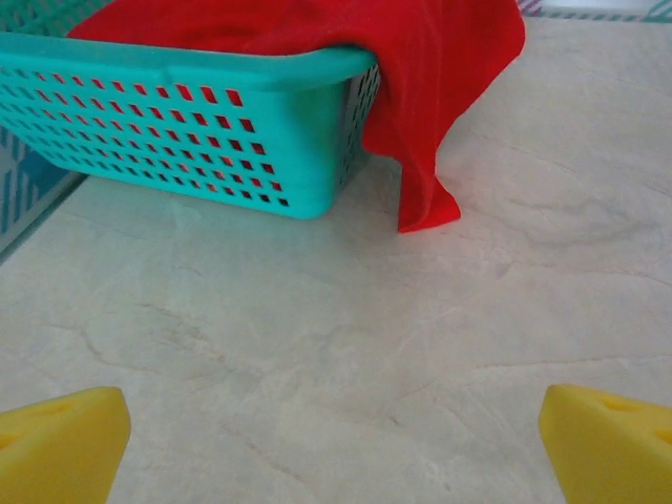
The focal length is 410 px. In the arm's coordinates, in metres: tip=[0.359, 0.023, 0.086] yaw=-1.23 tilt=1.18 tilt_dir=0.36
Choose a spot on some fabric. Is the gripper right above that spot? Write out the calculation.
Fabric: at (437, 62)
Spot straight below the gripper: (342, 481)
Offset right in the image ≈ 0.038 m
Offset up in the image ≈ 0.112 m
Image right, in the arm's axes = (cos(yaw), sin(yaw)) = (cos(-1.23), sin(-1.23)) = (0.334, -0.942)
Image up, in the arm's axes = (-sin(yaw), cos(yaw)) = (0.942, 0.334)
Move = offset right × image right + offset up × image up = 0.038 × (0.334, -0.942) + 0.112 × (0.942, 0.334) = (0.118, 0.002) m
New position = tip + move = (0.359, 0.023) + (0.118, 0.002) = (0.477, 0.025) m
Length of the move = √(0.118² + 0.002²) = 0.118 m
Lined up (within 0.02 m)? 0.118 ≥ 0.02, so no
